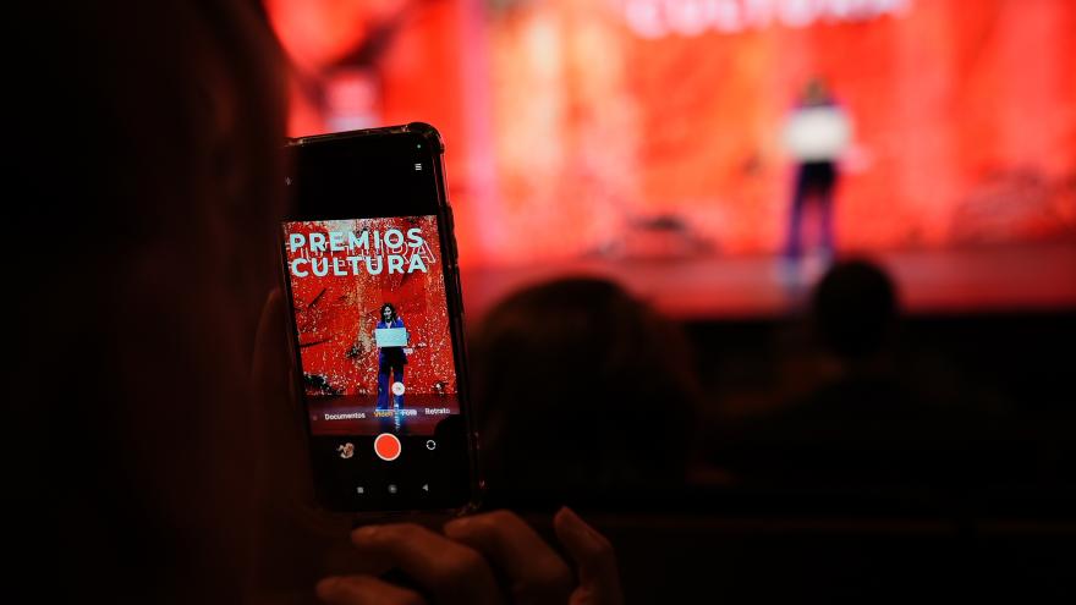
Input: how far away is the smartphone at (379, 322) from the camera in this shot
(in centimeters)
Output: 56.0 centimeters
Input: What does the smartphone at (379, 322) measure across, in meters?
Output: 0.071 meters
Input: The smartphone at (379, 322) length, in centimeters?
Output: 16.0 centimeters
